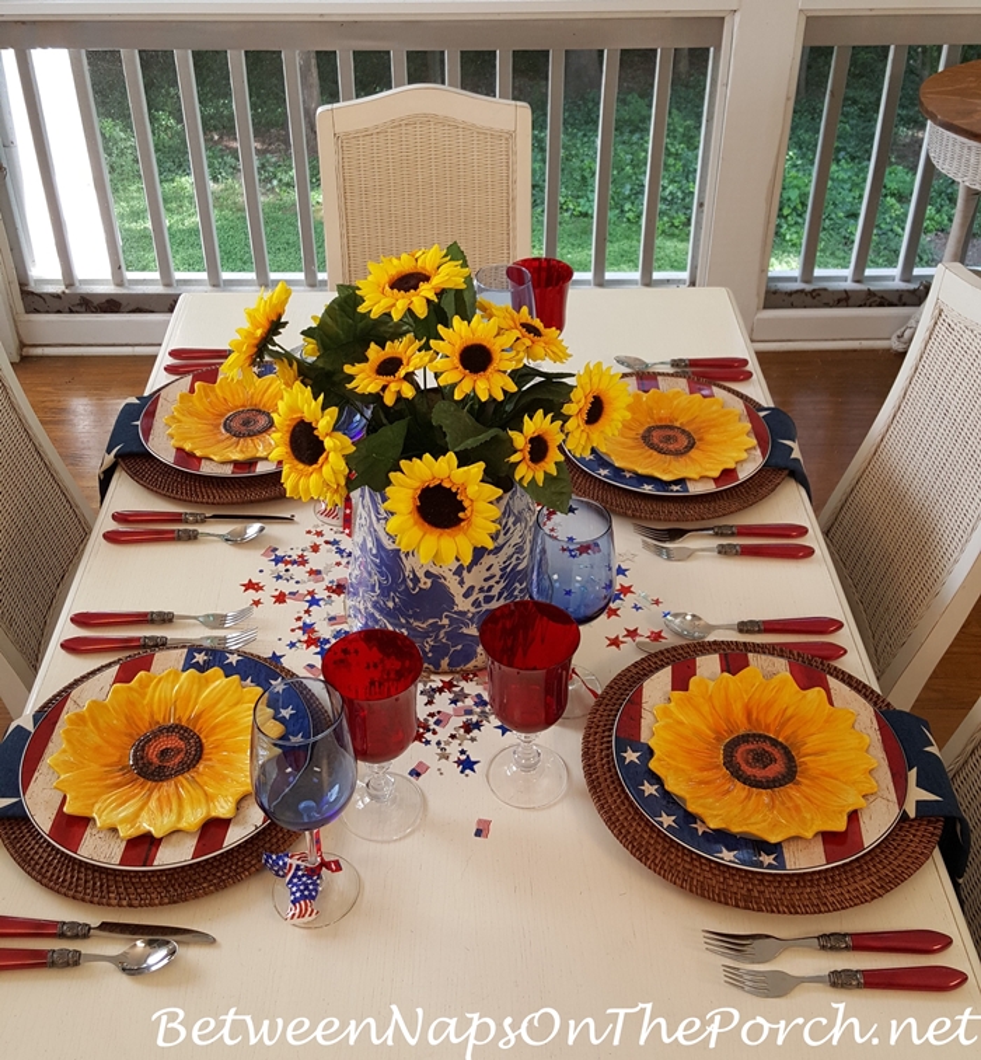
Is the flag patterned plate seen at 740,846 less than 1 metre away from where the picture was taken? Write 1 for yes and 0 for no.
0
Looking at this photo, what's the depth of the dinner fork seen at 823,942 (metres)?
Somewhere near 1.53 metres.
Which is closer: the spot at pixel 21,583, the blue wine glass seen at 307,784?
I'd say the blue wine glass seen at 307,784.
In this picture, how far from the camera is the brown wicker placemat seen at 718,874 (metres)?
About 1.57 metres.
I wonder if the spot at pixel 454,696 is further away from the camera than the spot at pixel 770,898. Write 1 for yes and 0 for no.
1
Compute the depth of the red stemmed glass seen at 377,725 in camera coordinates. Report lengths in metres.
It's about 1.54 metres away.
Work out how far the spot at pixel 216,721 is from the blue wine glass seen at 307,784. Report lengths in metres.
They're about 0.24 metres apart.
